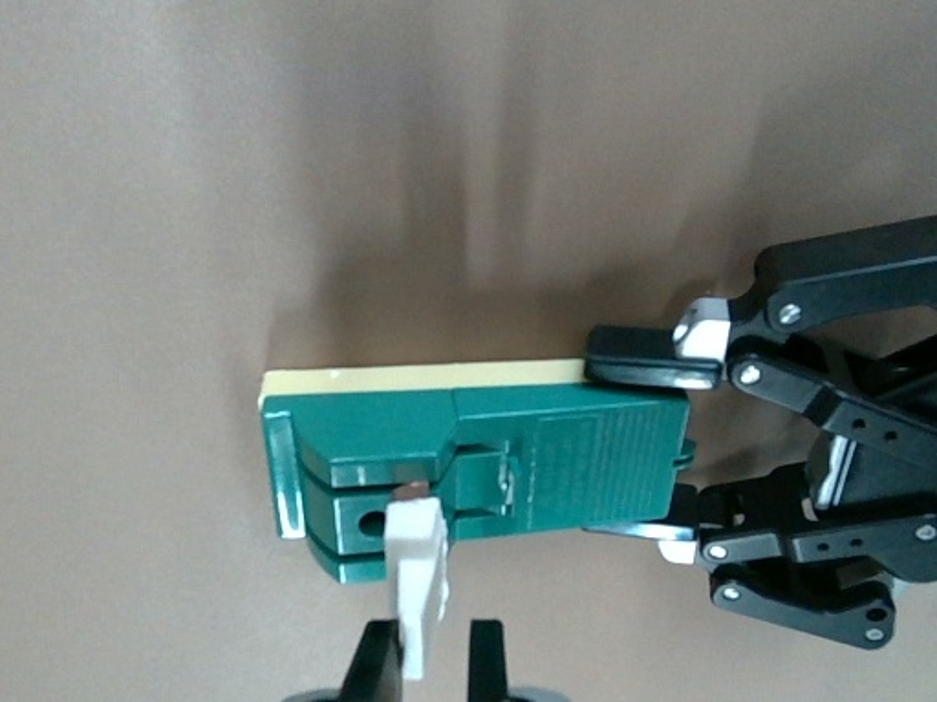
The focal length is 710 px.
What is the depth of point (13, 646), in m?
0.246
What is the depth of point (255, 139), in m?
0.174
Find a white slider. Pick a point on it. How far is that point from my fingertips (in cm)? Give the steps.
Where the fingertips would meet: pixel (435, 670), depth ≈ 16.4 cm
White slider: pixel (414, 523), depth ≈ 16.2 cm
Ahead = object depth − fingertip depth = 16.2 − 16.4 = -0.2 cm
Right of the fingertips ≈ -0.5 cm
Down from the fingertips ≈ -3.4 cm
Total distance = √(ahead² + right² + down²) = √((-0.2)² + (-0.5)² + (-3.4)²) = 3.4 cm
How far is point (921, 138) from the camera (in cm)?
19.8
